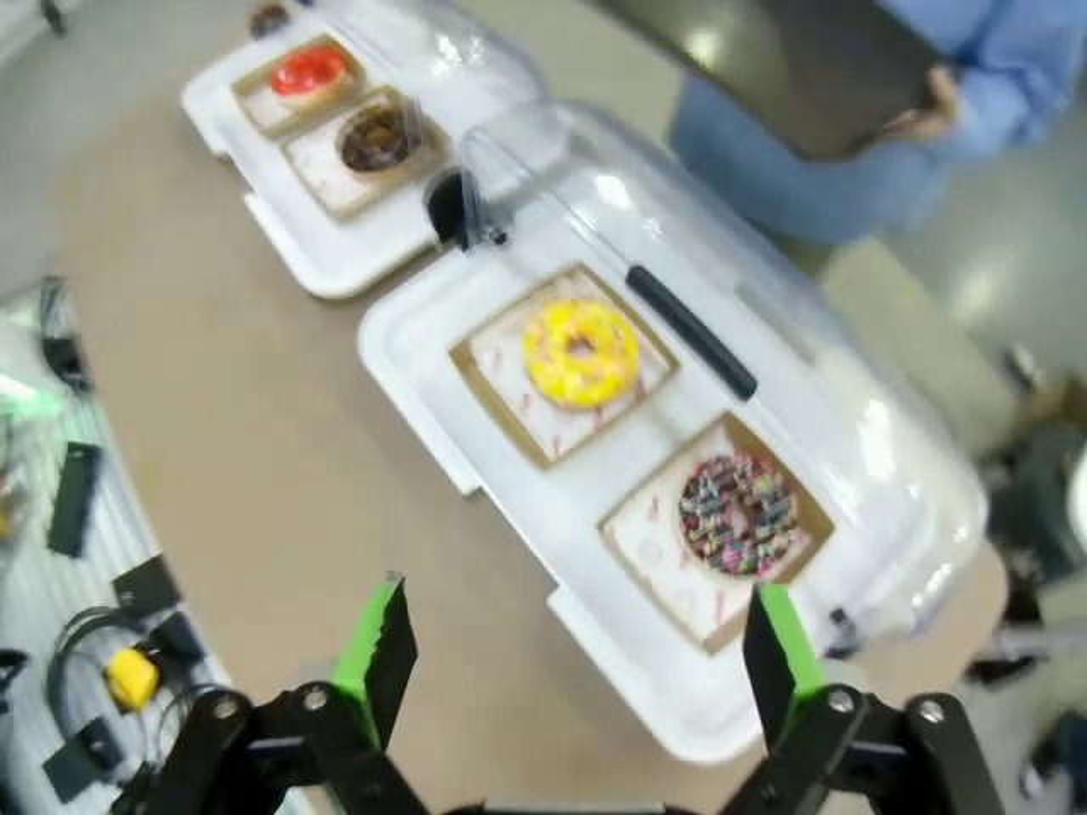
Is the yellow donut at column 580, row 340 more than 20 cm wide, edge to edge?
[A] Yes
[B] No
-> B
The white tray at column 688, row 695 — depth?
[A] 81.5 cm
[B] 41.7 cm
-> B
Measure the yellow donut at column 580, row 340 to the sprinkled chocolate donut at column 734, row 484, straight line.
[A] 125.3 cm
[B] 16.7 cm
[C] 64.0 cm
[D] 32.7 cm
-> B
